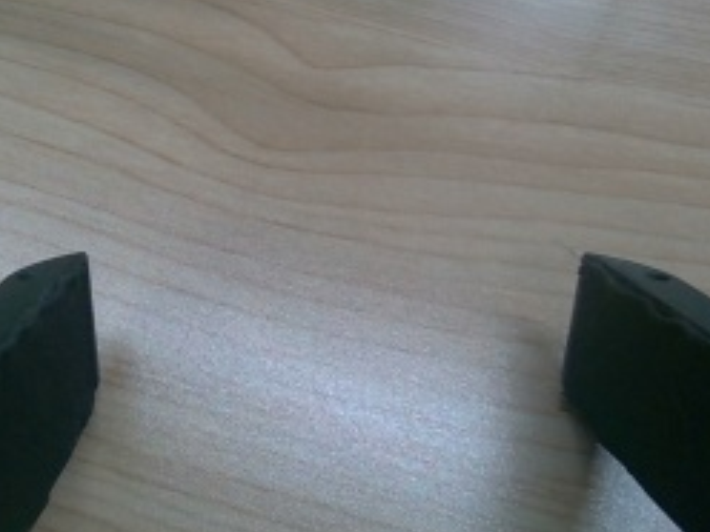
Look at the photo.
Operator: Distance between the spot at pixel (81, 90) and the spot at pixel (250, 410) please
A: 2 centimetres
B: 5 centimetres
C: 3 centimetres
D: 8 centimetres
Robot: D
Operator: Is the spot at pixel (24, 407) less than 10 centimetres out from the lens?
A: No
B: Yes
Robot: B
Operator: Estimate the camera's range to the spot at pixel (24, 387).
A: 6 centimetres
B: 29 centimetres
C: 13 centimetres
D: 61 centimetres
Robot: A
Operator: Report the depth value at the spot at pixel (302, 384).
A: 48 centimetres
B: 22 centimetres
C: 10 centimetres
D: 5 centimetres
Robot: C
Operator: Which one is less deep in the scene, the spot at pixel (250, 410) or the spot at pixel (81, 90)?
A: the spot at pixel (250, 410)
B: the spot at pixel (81, 90)
Robot: A
